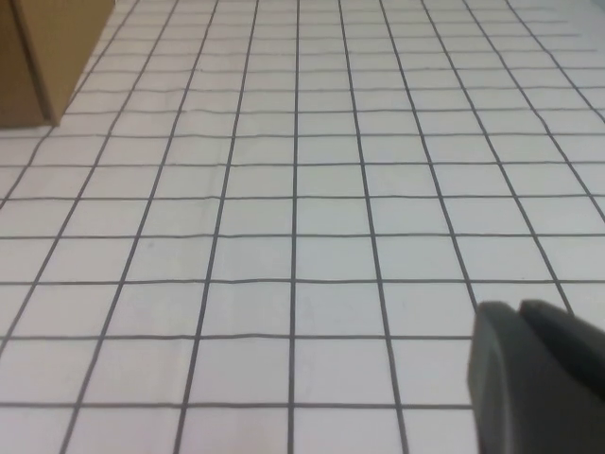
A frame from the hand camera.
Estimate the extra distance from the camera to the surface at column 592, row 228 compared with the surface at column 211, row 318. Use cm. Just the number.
4.9

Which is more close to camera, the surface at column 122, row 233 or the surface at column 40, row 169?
surface at column 122, row 233

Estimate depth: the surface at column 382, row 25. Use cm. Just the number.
59.8

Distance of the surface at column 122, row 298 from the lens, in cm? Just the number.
30.4

